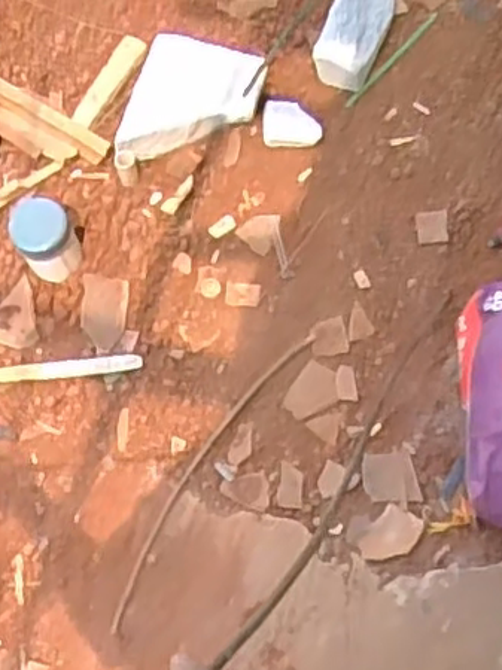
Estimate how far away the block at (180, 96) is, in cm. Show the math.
Edges: (184, 35), (142, 161)
Physical span ≈ 22.0 cm
Span in the image = √((184 - 142)² + (161 - 35)²) = 133 px
Focal length ≈ 920 px
Depth = focal length · physical span / span in the image = 920 · 22.0 / 133 = 152.2 cm
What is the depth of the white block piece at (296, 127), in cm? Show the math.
Edges: (262, 127), (322, 127)
Physical span ≈ 10.1 cm
Span in the image = 322 - 262 = 60 px
Depth = focal length · physical span / span in the image = 920 · 10.1 / 60 = 154.9 cm
